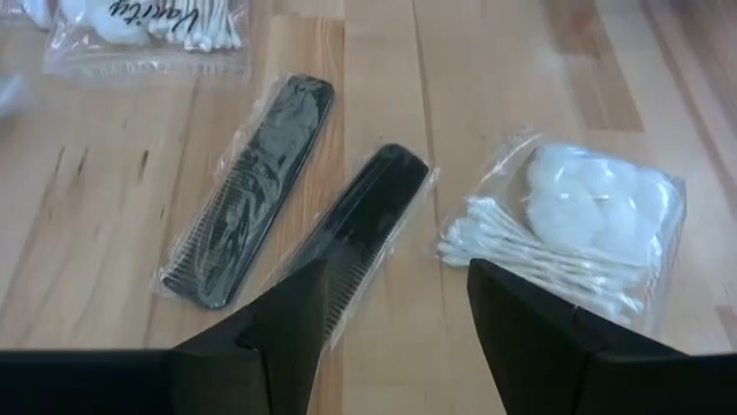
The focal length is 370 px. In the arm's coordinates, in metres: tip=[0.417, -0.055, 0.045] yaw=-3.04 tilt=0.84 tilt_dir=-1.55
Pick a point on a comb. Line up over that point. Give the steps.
Comb: at (205, 272)
Going straight down, the gripper lands at: (384, 316)
Error right in the picture ~ -0.075 m
Error up in the picture ~ 0.015 m
Picture right, in the arm's axes = (cos(yaw), sin(yaw)) = (cos(-3.04), sin(-3.04)) = (-0.995, -0.101)
Picture up, in the arm's axes = (-sin(yaw), cos(yaw)) = (0.101, -0.995)
Move = error right * picture right + error up * picture up = -0.075 * (-0.995, -0.101) + 0.015 * (0.101, -0.995) = (0.076, -0.007) m
Target = tip + move = (0.417, -0.055) + (0.076, -0.007) = (0.493, -0.062) m
Distance to move = sqrt(0.076**2 + (-0.007)**2) = 0.076 m
Lined up to begin with (within 0.02 m)? 0.076 >= 0.02, so no
